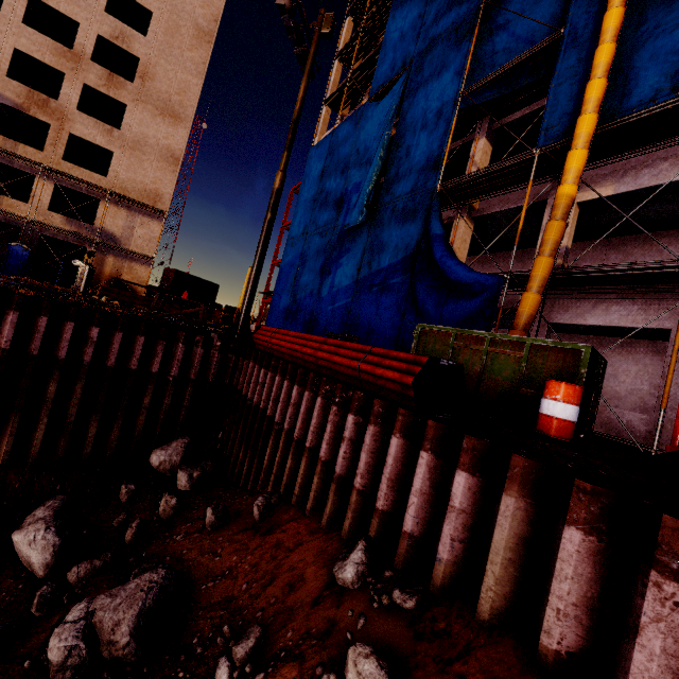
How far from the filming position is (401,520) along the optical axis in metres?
4.01

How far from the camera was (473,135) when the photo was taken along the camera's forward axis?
51.3 ft

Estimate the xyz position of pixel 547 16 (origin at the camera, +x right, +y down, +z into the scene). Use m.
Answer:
(7.23, -11.21, 11.78)

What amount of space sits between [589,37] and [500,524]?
541 inches

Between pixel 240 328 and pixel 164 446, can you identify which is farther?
pixel 240 328

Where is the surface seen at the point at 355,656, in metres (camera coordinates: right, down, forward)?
(0.14, 2.61, 2.80)

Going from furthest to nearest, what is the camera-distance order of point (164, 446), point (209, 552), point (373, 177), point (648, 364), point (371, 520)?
point (373, 177)
point (648, 364)
point (164, 446)
point (209, 552)
point (371, 520)

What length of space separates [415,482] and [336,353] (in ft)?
9.44

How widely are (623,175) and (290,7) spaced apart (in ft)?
36.6

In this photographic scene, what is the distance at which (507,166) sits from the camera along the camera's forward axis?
1129 centimetres

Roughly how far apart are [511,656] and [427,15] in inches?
959

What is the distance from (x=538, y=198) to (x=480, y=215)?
2437 millimetres

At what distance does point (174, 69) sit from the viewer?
2889cm

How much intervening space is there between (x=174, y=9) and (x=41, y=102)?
13.6 meters

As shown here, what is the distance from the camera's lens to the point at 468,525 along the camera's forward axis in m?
3.26

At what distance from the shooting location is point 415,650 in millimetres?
2912

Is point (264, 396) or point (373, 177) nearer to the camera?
point (264, 396)

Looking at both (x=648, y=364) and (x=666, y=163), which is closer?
(x=666, y=163)

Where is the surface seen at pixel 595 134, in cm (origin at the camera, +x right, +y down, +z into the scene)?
(690, -553, 914)

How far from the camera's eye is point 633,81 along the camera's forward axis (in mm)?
8570

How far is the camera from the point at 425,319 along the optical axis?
12609 mm

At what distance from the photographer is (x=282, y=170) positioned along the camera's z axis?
36.6ft

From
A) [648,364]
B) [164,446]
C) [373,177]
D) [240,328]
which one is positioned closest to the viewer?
[164,446]
